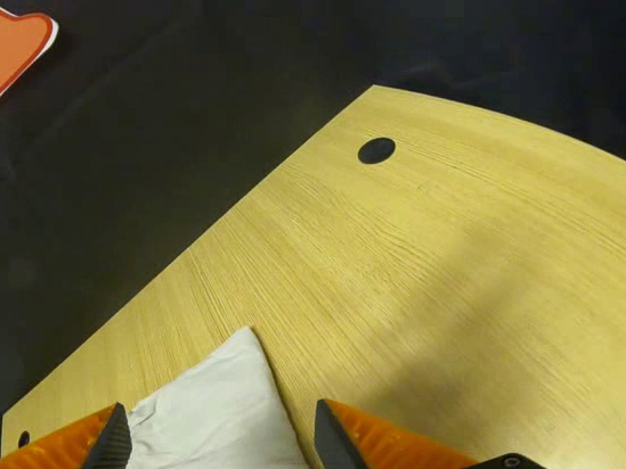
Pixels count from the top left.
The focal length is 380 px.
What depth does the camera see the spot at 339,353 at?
About 31.6 cm
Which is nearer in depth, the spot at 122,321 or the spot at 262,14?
The spot at 262,14
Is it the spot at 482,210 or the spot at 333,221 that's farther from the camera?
The spot at 333,221
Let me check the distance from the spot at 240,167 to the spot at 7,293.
About 41.7 cm
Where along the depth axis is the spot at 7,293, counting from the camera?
About 38.9 cm
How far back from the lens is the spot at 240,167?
About 51.8 cm
